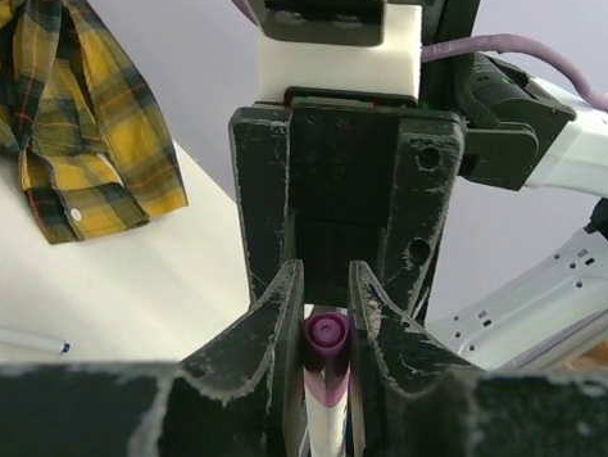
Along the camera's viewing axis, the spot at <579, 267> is 42.2 cm out.
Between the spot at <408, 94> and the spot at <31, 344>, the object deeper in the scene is the spot at <31, 344>.
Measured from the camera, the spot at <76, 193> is 48.8 cm away.
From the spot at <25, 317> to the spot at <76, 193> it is 14.7 cm.
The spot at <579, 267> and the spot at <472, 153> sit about 23.9 cm from each other.
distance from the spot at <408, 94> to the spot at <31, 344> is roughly 33.0 cm
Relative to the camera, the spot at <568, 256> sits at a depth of 43.4 cm.
